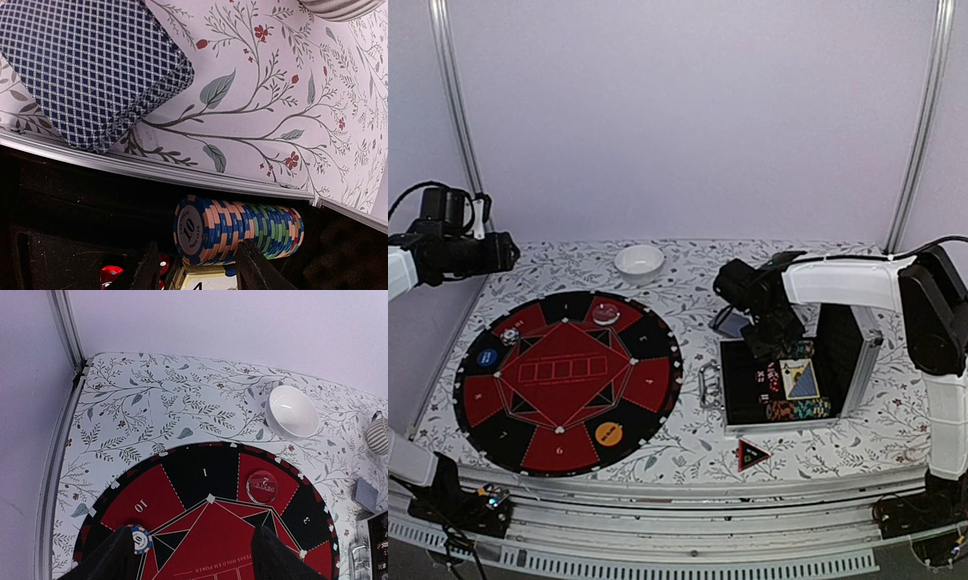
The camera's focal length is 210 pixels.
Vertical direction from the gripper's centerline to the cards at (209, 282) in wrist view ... down
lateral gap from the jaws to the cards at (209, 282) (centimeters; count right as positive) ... 0.8
